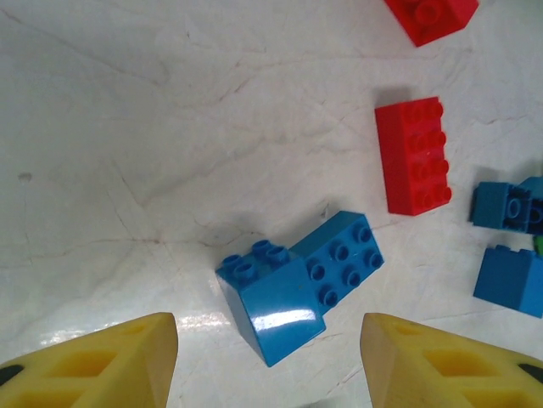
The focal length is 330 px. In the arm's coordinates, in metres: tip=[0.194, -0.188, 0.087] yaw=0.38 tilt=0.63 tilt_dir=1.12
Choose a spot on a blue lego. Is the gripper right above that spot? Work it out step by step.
Blue lego: pixel (510, 282)
Where the gripper would land: (197, 275)
Offset right in the picture ≈ 0.213 m
Offset up in the picture ≈ -0.027 m
Picture right, in the arm's axes = (cos(yaw), sin(yaw)) = (cos(0.38), sin(0.38)) = (0.929, 0.371)
Picture up, in the arm's axes = (-sin(yaw), cos(yaw)) = (-0.371, 0.929)
Move = offset right × picture right + offset up × picture up = 0.213 × (0.929, 0.371) + (-0.027) × (-0.371, 0.929) = (0.208, 0.054) m
Target = tip + move = (0.194, -0.188) + (0.208, 0.054) = (0.402, -0.134) m
Length of the move = √(0.208² + 0.054²) = 0.215 m
Lined up (within 0.02 m)? 0.215 ≥ 0.02, so no
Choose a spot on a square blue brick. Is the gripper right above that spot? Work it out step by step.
Square blue brick: pixel (266, 288)
Where the gripper would land: (197, 275)
Offset right in the picture ≈ 0.020 m
Offset up in the picture ≈ -0.001 m
Picture right, in the arm's axes = (cos(yaw), sin(yaw)) = (cos(0.38), sin(0.38)) = (0.929, 0.371)
Picture up, in the arm's axes = (-sin(yaw), cos(yaw)) = (-0.371, 0.929)
Move = offset right × picture right + offset up × picture up = 0.020 × (0.929, 0.371) + (-0.001) × (-0.371, 0.929) = (0.019, 0.006) m
Target = tip + move = (0.194, -0.188) + (0.019, 0.006) = (0.213, -0.182) m
Length of the move = √(0.019² + 0.006²) = 0.01992 m
Lined up (within 0.02 m)? 0.01992 < 0.02, so yes
